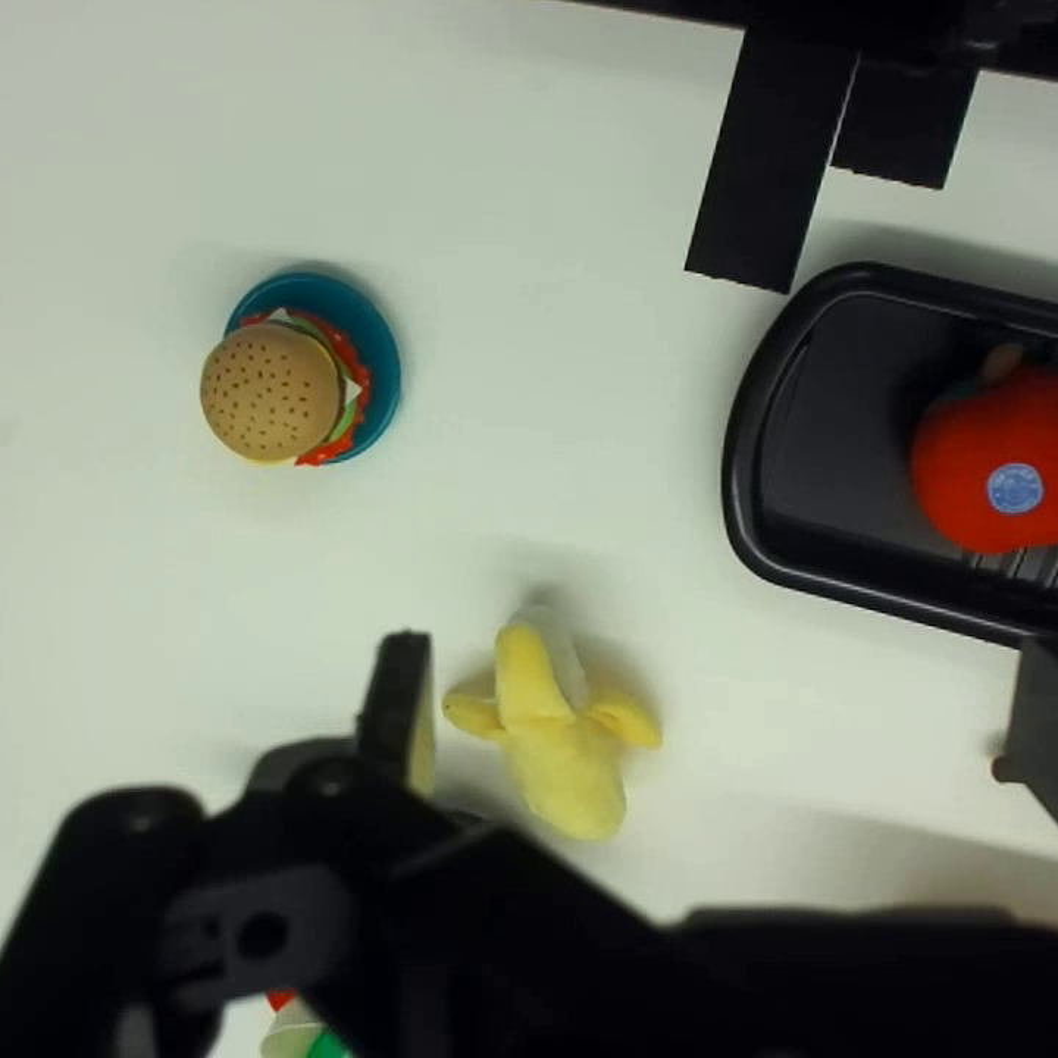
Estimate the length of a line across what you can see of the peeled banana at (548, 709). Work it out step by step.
Physical span ≈ 10.5 cm
Edges: (494, 647), (625, 796)
Span in the image = √((625 - 494)² + (796 - 647)²) = 198 px
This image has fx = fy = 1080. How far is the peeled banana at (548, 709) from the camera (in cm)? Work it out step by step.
Depth = focal length × physical span / span in the image = 1080 × 10.5 / 198 = 57.3 cm
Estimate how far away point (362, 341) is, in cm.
55.0
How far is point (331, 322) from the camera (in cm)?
55.0
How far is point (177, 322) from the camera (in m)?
0.585
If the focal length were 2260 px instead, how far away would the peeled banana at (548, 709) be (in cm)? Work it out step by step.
Depth = focal length × physical span / span in the image = 2260 × 10.5 / 198 = 119.8 cm
